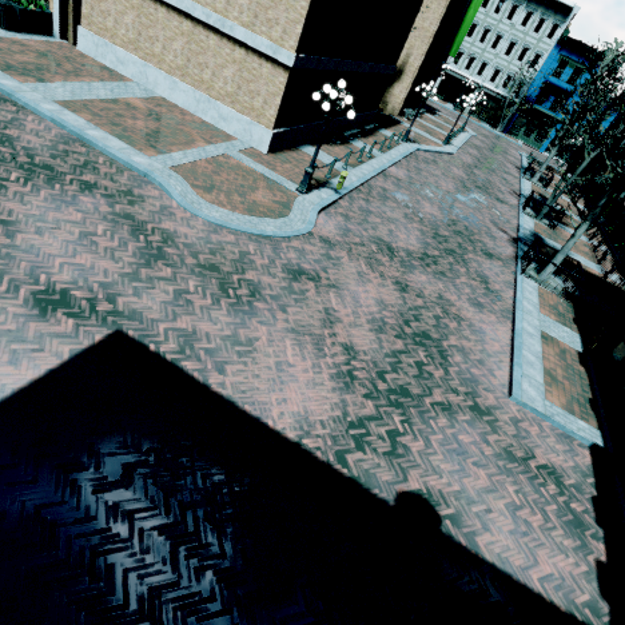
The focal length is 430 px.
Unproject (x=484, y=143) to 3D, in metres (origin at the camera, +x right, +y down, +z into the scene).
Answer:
(16.62, -16.28, 41.30)

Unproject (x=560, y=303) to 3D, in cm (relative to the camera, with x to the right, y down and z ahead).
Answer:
(938, -32, 1597)

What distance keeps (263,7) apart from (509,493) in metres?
16.1

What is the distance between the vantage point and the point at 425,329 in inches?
446

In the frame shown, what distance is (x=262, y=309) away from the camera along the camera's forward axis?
9.50 metres

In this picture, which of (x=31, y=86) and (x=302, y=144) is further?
(x=302, y=144)

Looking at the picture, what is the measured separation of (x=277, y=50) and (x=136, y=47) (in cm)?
622

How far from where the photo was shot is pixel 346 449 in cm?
735

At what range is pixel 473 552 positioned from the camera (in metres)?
6.67

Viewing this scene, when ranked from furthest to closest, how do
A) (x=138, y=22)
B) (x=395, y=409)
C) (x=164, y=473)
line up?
(x=138, y=22) → (x=395, y=409) → (x=164, y=473)

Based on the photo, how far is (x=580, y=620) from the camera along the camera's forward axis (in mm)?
6406

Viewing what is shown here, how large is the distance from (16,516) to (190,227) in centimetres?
755

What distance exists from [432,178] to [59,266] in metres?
20.4

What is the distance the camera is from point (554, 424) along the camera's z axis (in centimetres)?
1003

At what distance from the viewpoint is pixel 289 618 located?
16.7ft

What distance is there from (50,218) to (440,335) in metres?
9.61

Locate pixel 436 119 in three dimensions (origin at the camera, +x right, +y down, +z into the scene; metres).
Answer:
(11.75, -18.23, 40.63)

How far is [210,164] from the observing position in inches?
554

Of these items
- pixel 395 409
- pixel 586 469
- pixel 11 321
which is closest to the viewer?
pixel 11 321

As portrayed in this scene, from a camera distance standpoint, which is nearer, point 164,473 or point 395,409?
point 164,473

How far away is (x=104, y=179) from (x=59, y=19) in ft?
38.2

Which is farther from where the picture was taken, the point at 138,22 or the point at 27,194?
the point at 138,22

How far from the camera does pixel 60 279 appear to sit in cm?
804
